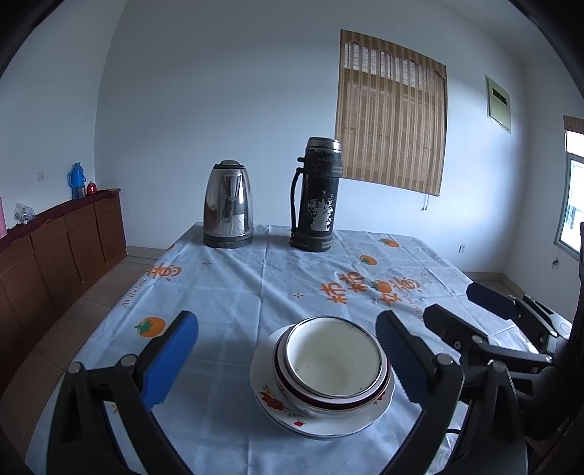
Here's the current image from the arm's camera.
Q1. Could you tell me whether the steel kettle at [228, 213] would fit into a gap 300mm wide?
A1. yes

